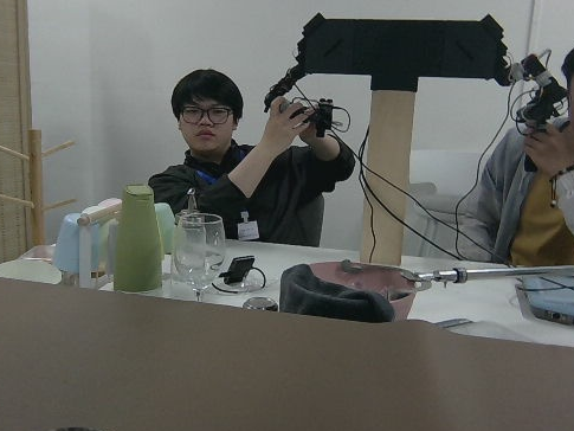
> Tell me which of point (440, 394) and point (37, 226) sits nearer to the lens.
point (440, 394)
> Along the viewing direction, how far away is point (77, 420) in metres? Digits only.
0.457
> Estimate depth: point (23, 379). (in metres) Digits only.
0.516
